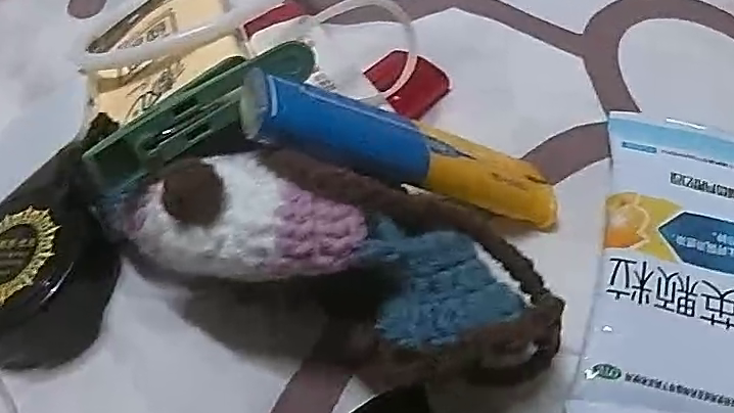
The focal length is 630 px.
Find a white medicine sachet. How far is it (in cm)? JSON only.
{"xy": [713, 353], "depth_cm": 12.7}
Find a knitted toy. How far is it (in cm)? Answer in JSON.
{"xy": [440, 296], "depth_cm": 10.9}
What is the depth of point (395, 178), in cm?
12.5
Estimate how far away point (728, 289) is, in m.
0.135
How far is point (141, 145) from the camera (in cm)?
11.5
